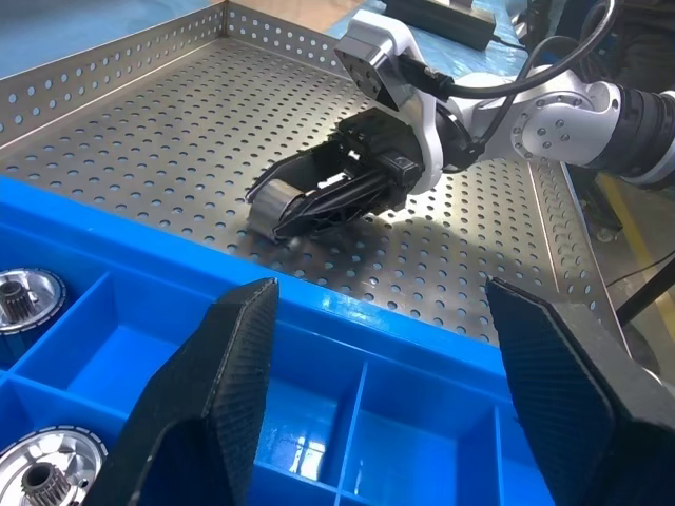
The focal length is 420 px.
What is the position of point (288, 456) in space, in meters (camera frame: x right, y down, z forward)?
(-0.019, 0.080, 0.165)

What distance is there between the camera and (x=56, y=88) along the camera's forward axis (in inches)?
11.75

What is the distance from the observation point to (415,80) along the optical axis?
0.224 metres

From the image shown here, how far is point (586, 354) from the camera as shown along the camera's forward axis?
0.067 m

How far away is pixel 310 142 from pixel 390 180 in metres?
0.139

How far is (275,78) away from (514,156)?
279mm

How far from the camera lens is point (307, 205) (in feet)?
0.797

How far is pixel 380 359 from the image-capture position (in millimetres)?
165

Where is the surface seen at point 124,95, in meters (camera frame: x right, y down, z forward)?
(-0.184, -0.140, 0.355)

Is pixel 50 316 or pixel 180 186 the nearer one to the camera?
pixel 50 316

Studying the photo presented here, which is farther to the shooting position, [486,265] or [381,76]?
[486,265]

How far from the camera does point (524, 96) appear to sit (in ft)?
0.873

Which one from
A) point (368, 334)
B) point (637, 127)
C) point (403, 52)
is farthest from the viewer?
point (637, 127)

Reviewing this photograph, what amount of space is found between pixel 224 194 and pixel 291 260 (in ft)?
0.256

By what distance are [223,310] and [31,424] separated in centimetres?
11.5

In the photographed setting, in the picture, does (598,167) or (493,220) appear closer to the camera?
(598,167)

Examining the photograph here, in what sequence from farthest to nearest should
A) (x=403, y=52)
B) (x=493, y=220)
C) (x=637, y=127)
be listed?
(x=493, y=220), (x=637, y=127), (x=403, y=52)

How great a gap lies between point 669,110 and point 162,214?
340 mm

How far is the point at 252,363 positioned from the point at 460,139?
241 millimetres

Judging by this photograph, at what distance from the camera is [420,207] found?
0.341 meters

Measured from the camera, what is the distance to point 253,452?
7.8 cm

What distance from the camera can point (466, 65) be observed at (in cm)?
66.7

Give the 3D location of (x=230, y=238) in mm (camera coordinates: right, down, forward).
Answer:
(-66, -11, 257)
